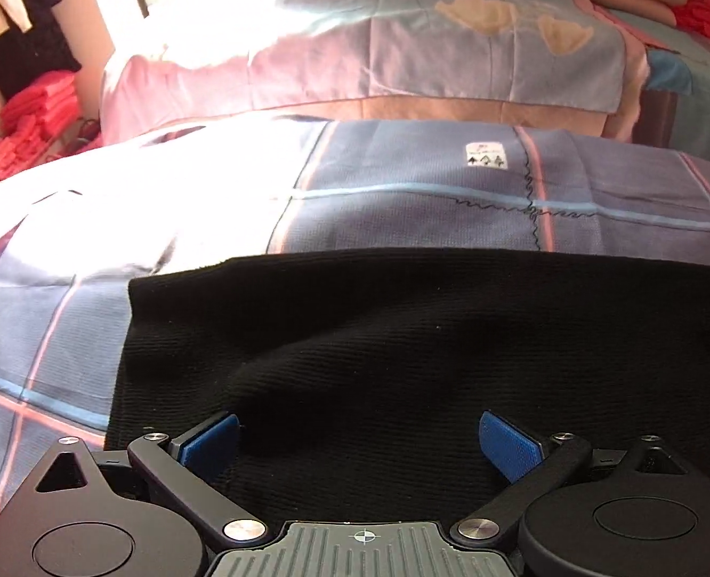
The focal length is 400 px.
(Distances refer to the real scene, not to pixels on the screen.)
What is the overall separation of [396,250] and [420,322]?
40 mm

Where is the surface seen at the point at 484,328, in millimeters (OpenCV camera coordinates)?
(51, 15, 150)

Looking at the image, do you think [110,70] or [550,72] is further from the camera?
[110,70]

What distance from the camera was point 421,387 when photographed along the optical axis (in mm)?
140

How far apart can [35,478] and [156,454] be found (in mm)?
34

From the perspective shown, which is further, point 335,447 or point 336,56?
point 336,56

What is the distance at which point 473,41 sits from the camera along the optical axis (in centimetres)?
52.5

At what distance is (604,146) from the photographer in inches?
9.20

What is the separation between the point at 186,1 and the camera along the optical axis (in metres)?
0.75

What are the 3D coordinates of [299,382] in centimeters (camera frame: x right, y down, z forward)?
(-2.0, 3.5, 14.4)

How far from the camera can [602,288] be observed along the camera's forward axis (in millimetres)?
156

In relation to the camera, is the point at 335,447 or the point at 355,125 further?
the point at 355,125

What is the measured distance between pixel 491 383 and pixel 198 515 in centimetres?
11.2

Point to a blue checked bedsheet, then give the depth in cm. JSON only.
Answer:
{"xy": [400, 196], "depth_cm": 20.9}

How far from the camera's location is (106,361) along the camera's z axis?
17.6 centimetres

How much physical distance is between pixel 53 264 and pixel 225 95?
52.8 centimetres

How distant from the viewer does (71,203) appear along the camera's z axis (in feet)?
0.86

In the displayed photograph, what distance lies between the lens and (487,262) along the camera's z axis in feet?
0.56
